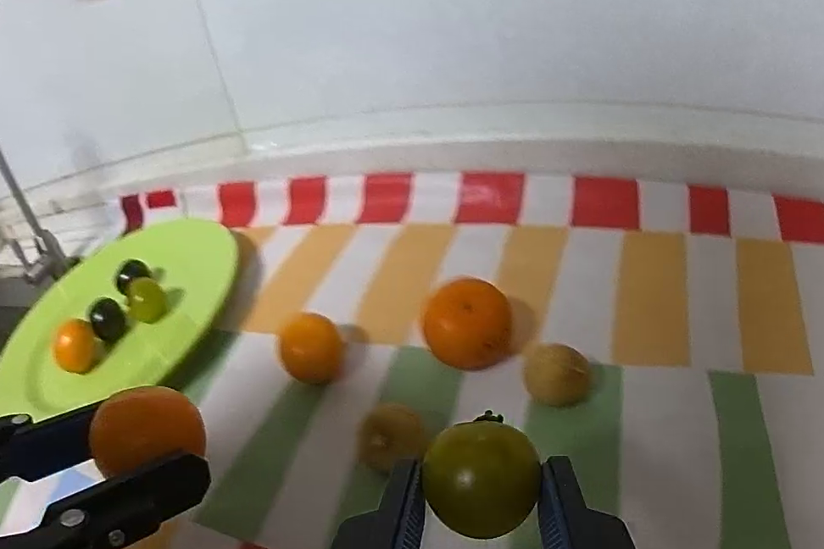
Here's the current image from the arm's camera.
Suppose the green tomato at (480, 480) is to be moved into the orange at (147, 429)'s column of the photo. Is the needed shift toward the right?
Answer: no
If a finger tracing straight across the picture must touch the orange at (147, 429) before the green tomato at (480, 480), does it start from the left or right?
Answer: left
